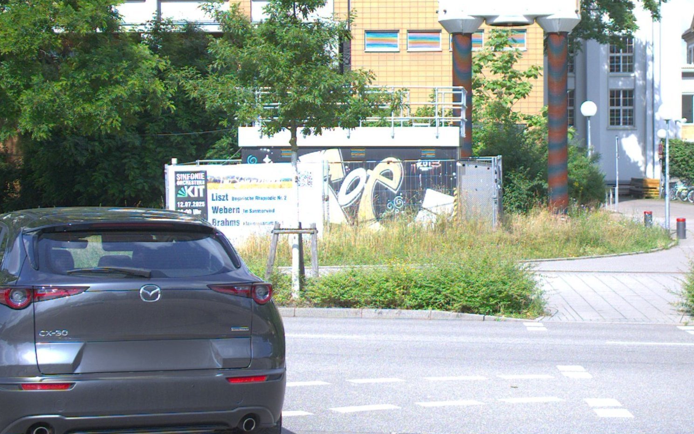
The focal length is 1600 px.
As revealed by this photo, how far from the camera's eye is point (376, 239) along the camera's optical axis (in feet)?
104

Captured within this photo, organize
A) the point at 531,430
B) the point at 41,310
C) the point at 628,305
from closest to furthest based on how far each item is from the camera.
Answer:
the point at 41,310
the point at 531,430
the point at 628,305

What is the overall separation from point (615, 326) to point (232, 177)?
45.6 ft

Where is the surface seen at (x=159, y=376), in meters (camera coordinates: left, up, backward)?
(0.97, -0.82, -8.28)

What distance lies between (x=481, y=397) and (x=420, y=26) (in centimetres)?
4886

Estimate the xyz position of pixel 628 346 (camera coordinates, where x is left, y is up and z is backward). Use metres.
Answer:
(-3.21, -1.47, -18.17)

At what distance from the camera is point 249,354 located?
8.45 meters

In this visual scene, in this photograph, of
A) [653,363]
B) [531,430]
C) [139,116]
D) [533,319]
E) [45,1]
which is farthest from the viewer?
[139,116]

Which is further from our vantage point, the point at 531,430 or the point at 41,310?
the point at 531,430

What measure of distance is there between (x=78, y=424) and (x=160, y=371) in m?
0.51

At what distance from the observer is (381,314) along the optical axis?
22.6 meters

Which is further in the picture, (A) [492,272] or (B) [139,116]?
(B) [139,116]

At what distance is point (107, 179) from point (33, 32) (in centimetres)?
740

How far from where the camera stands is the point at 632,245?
3326 centimetres

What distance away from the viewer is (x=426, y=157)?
111ft

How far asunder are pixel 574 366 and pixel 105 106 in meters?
21.5

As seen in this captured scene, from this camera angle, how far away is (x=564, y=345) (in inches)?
721

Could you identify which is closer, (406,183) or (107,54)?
(406,183)

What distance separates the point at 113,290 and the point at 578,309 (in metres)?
15.6

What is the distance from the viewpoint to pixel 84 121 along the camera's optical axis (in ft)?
117

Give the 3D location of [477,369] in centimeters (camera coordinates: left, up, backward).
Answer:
(-127, -148, -1554)

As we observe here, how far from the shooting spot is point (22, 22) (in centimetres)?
3503

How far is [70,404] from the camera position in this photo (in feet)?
26.6
